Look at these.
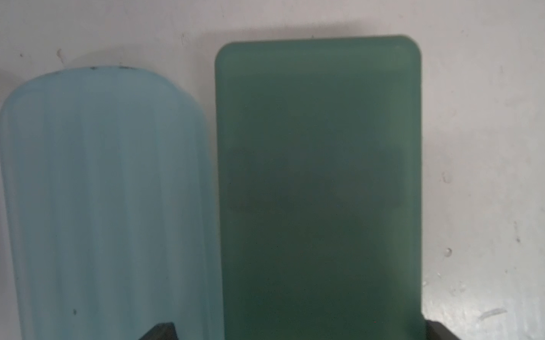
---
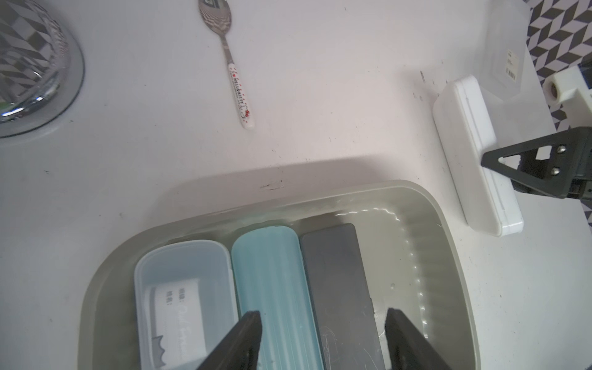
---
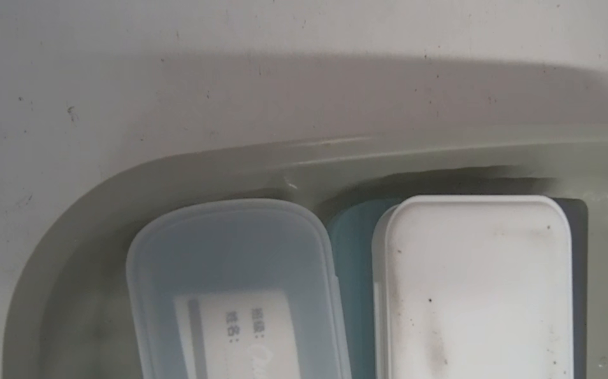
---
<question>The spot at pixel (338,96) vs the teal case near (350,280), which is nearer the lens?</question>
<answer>The teal case near (350,280) is the nearer one.</answer>
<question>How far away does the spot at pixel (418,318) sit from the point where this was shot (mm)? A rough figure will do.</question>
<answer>179 mm.</answer>
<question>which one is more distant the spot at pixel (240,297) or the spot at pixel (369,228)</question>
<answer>The spot at pixel (369,228) is the farther one.</answer>
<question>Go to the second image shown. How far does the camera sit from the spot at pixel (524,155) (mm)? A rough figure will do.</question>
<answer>I'd estimate 247 mm.</answer>
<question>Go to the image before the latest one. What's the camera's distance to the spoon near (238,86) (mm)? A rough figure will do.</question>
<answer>That's 270 mm.</answer>
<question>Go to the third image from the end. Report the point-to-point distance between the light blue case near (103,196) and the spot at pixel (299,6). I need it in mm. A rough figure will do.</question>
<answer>Estimated: 111 mm.</answer>
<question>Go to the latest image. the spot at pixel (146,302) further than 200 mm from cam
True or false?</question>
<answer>False</answer>
